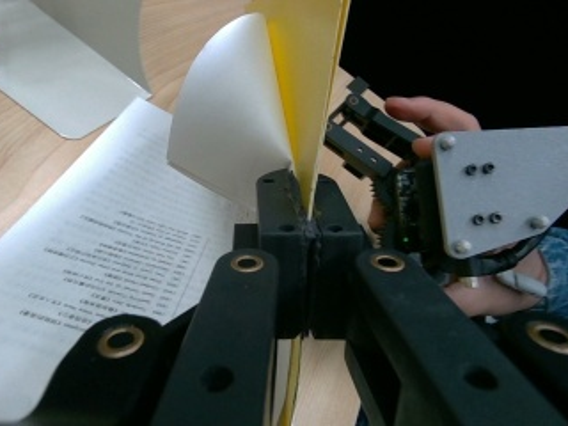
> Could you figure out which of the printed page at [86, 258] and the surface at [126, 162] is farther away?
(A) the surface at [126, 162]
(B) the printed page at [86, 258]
(A) the surface at [126, 162]
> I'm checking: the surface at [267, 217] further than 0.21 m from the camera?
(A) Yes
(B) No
(B) No
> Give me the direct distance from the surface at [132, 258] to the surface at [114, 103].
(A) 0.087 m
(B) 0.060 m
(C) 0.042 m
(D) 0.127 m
(D) 0.127 m
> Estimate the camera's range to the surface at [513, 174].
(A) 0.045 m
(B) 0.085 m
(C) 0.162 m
(C) 0.162 m
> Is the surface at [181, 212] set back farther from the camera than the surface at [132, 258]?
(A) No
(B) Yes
(B) Yes
